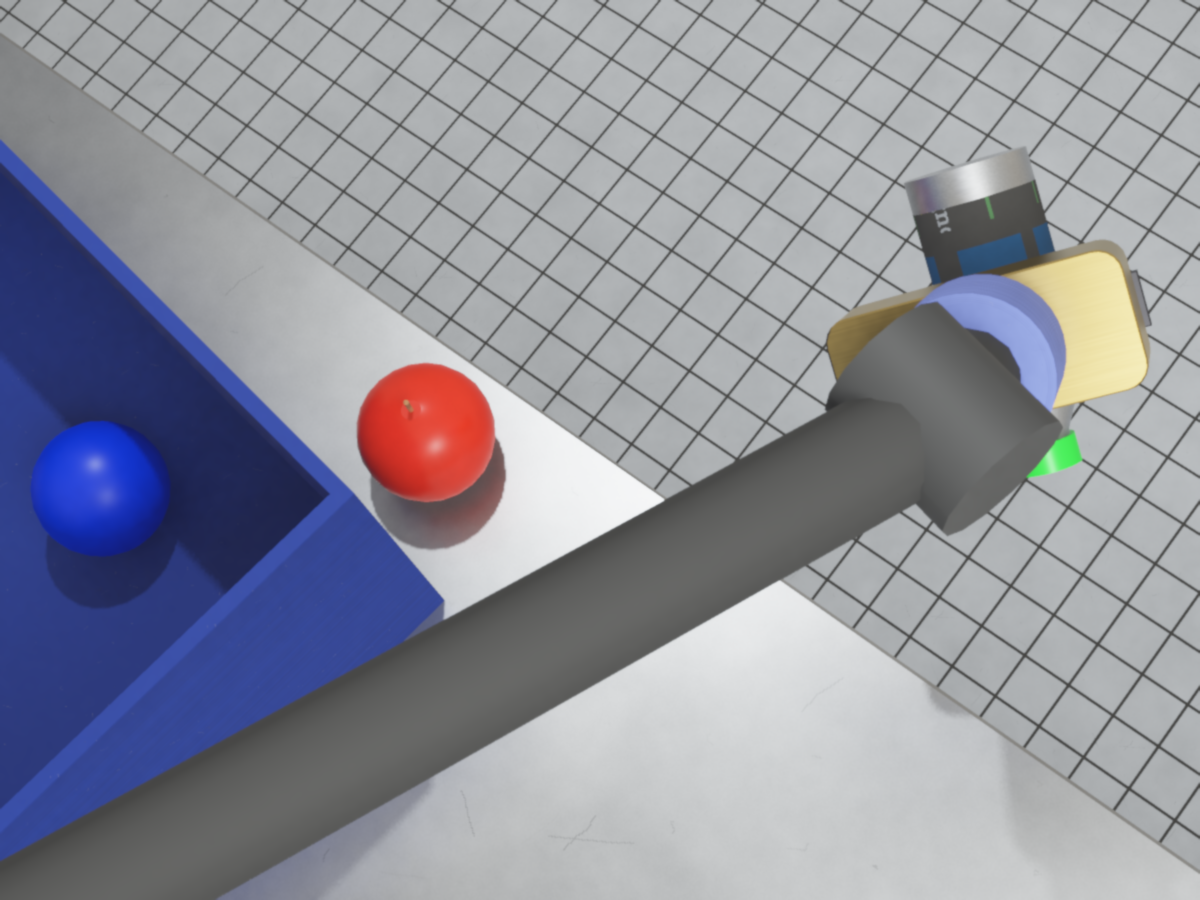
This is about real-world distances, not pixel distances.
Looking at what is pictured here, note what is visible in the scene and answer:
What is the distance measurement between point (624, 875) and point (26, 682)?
0.315 m

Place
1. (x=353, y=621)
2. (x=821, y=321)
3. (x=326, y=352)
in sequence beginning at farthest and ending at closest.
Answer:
(x=821, y=321) → (x=326, y=352) → (x=353, y=621)

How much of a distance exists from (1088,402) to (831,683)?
91.7 centimetres

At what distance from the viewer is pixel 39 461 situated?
93.6 cm

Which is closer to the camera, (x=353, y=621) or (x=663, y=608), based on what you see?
(x=663, y=608)

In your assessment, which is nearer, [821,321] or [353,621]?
[353,621]

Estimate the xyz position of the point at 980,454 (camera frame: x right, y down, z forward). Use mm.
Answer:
(118, 1, 600)

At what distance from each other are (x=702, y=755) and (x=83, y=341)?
395 mm

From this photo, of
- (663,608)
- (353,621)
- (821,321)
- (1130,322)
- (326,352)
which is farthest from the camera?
(821,321)

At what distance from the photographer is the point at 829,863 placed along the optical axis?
878 millimetres

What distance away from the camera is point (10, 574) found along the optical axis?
980 millimetres

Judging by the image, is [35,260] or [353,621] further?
[35,260]

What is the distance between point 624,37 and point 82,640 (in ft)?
3.735

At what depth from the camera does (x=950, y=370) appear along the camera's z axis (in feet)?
2.005

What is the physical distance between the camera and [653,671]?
91.9 cm

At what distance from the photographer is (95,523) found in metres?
0.923

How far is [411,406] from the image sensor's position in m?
0.909

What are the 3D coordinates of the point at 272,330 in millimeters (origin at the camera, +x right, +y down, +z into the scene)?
(-171, -62, 1008)

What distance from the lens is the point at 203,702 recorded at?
81.8 cm

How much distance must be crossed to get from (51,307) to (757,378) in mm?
887

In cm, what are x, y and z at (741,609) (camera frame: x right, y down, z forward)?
(6.8, 7.6, 92.3)

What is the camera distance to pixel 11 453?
3.290 feet

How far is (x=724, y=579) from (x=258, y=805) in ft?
0.508
